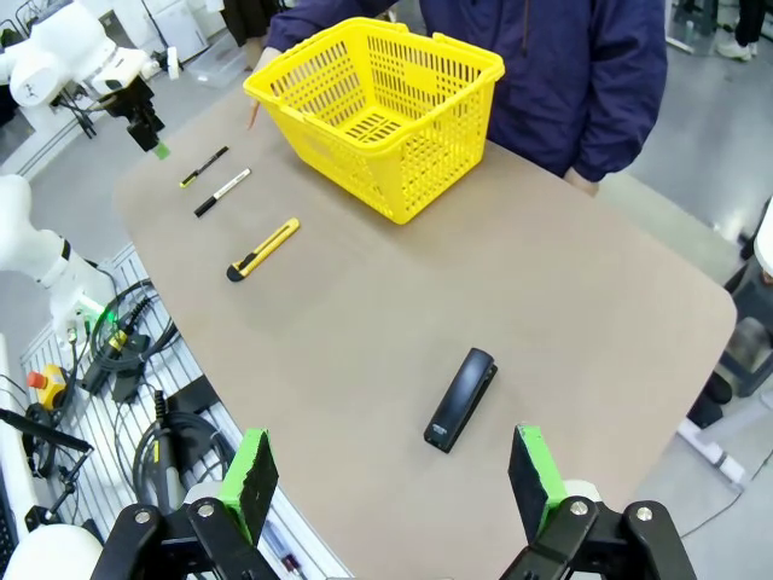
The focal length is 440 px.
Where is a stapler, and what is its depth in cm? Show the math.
Pixel: (460, 399)
Edge pixels: (433, 446), (487, 353)
Span in the image = sqrt((487 - 433)^2 + (446 - 353)^2) = 108 px
Physical span ≈ 11.7 cm
Distance = focal length * physical span / span in the image = 440 * 11.7 / 108 = 47.7 cm
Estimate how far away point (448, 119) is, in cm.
52.5
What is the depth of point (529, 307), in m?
0.55
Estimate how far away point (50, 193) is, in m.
2.82
